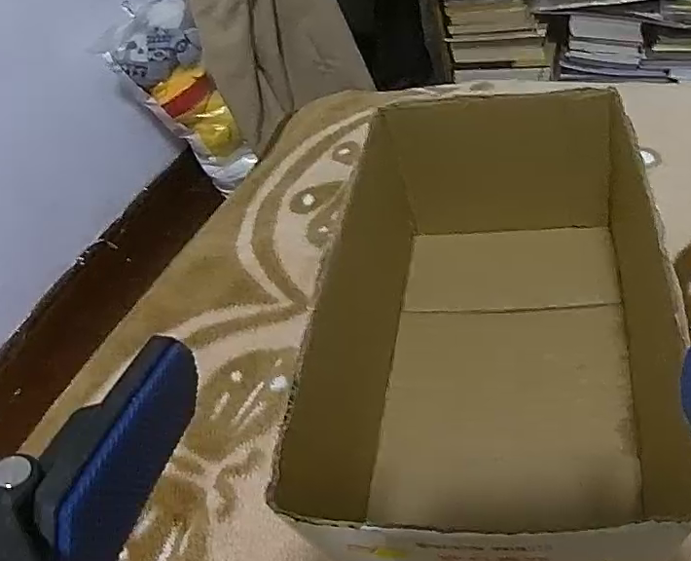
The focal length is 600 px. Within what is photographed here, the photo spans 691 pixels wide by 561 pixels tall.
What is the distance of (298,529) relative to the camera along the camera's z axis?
198mm

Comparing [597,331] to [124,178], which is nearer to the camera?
[597,331]

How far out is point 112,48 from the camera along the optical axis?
1054mm

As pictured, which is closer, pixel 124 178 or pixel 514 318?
pixel 514 318

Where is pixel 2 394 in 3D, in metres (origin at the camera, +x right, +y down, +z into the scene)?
(-0.680, 0.251, 1.039)

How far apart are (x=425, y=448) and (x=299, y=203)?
27.7 cm

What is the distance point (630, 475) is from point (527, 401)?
0.07 meters

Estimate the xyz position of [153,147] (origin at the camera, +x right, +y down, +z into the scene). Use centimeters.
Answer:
(-43.8, -28.1, 128.5)

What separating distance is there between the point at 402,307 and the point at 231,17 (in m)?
0.87

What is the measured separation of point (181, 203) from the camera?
1362 millimetres

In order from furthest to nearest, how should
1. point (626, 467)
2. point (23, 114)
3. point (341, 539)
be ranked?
point (23, 114)
point (626, 467)
point (341, 539)

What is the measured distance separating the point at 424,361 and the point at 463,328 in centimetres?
3.1

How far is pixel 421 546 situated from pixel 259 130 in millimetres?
1097

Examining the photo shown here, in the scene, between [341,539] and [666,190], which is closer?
[341,539]

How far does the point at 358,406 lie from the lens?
29.3 cm

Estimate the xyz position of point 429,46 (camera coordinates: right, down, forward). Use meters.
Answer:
(0.168, -0.480, 1.165)

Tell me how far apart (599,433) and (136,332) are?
0.34m

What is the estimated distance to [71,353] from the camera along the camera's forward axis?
1.16 meters

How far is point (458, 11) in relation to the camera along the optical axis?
1.06m

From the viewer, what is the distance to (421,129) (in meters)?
0.35

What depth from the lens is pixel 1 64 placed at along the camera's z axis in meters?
0.94

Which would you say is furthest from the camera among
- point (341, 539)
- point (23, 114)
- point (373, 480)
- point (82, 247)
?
point (82, 247)

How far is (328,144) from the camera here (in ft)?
1.91
